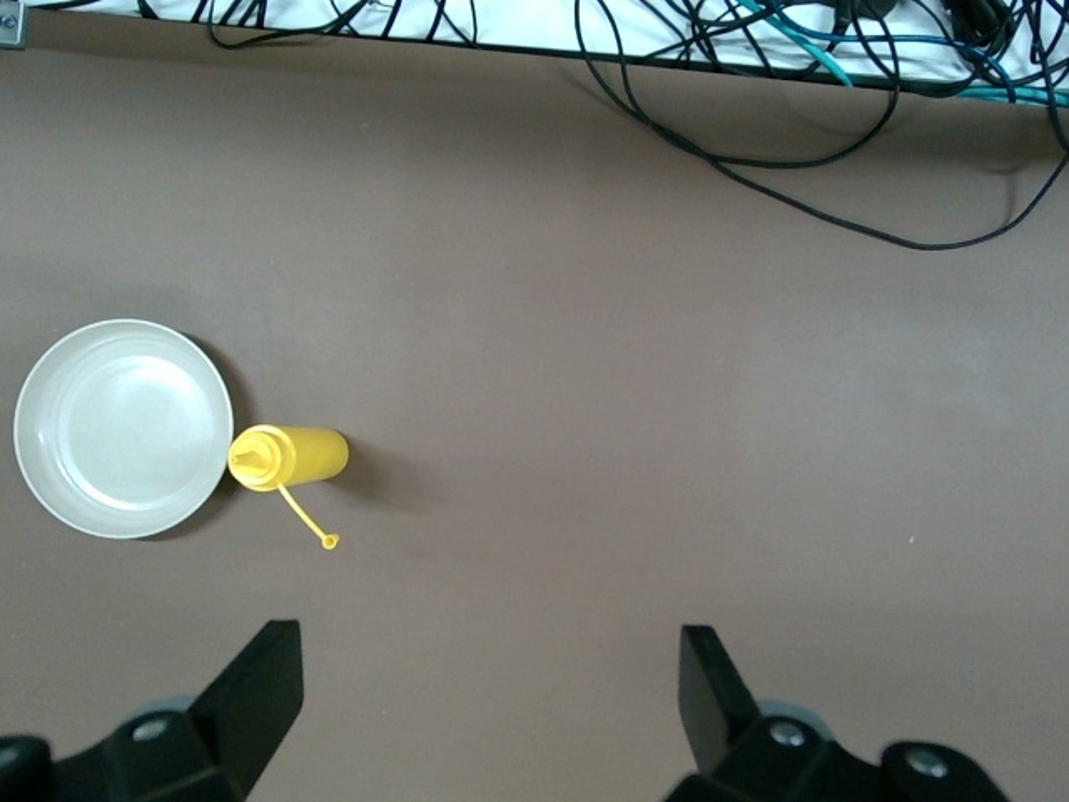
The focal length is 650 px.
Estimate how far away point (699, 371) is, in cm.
60.1
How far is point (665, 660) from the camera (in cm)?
59.1
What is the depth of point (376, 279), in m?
0.607
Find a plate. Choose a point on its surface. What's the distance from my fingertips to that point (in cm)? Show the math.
Where the fingertips would meet: at (496, 639), depth ≈ 16.4 cm
Plate: at (124, 416), depth ≈ 59.8 cm
Forward = object depth - fingertip depth = 59.8 - 16.4 = 43.4 cm
Right of the fingertips ≈ -37.6 cm
Down from the fingertips ≈ -4.8 cm
Distance = √(forward² + right² + down²) = √(43.4² + (-37.6)² + (-4.8)²) = 57.6 cm
